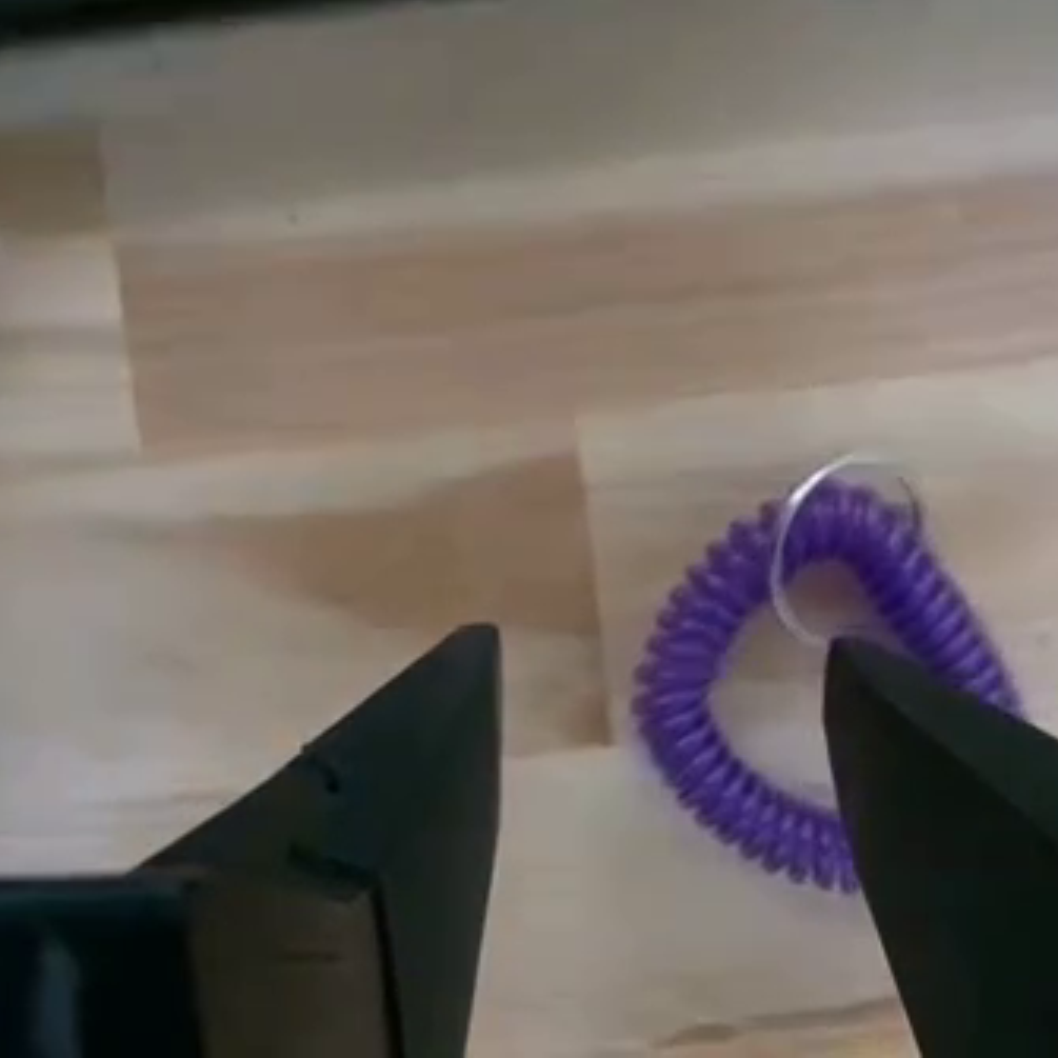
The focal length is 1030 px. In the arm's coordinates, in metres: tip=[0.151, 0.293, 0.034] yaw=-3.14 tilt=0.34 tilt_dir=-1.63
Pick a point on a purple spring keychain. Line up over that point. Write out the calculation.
Purple spring keychain: pixel (832, 522)
Spot straight below the gripper: (654, 639)
Error right in the picture: about 0.023 m
Error up in the picture: about 0.016 m
Picture right, in the arm's axes = (cos(yaw), sin(yaw)) = (cos(-3.14), sin(-3.14)) = (-1.000, -0.002)
Picture up, in the arm's axes = (-sin(yaw), cos(yaw)) = (0.002, -1.000)
Move = error right * picture right + error up * picture up = 0.023 * (-1.000, -0.002) + 0.016 * (0.002, -1.000) = (-0.023, -0.016) m
New position = tip + move = (0.151, 0.293) + (-0.023, -0.016) = (0.128, 0.277) m
Distance to move = sqrt((-0.023)^2 + (-0.016)^2) = 0.028 m
Lined up before moving (within 0.02 m)? 0.028 >= 0.02, so no
